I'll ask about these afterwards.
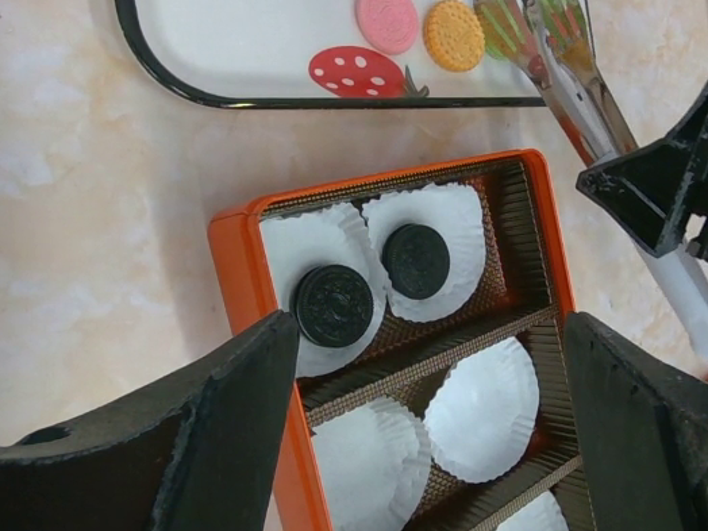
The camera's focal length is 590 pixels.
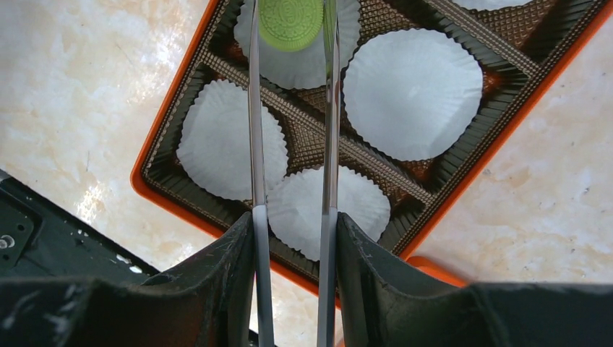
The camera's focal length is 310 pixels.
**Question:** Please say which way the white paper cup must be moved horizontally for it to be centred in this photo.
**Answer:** Left

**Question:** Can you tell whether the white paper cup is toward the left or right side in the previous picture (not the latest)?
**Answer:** Right

